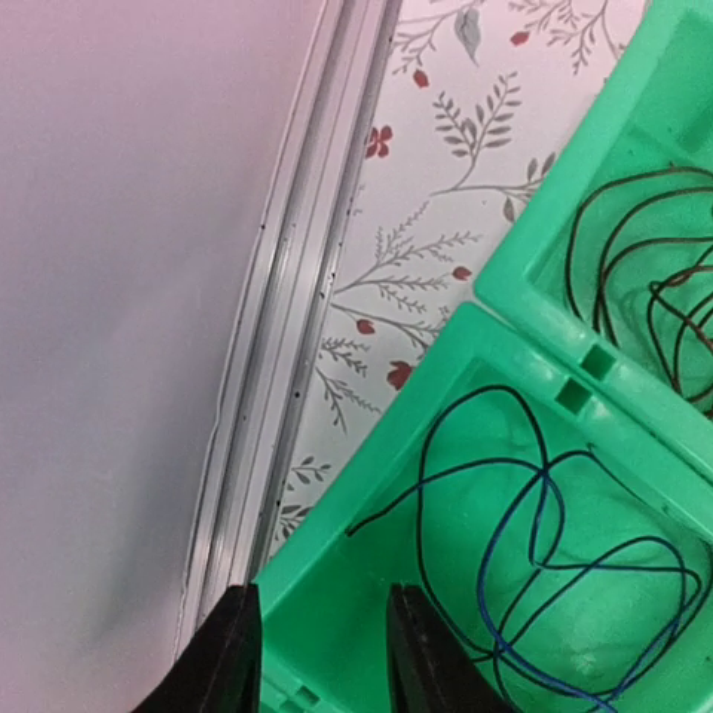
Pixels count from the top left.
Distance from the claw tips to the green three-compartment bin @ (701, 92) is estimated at 7.3 inches.
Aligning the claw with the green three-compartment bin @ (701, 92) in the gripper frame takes 4.9 inches right and 4.4 inches up.
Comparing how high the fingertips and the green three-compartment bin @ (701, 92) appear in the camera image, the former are lower.
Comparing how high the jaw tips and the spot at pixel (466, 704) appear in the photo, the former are higher.
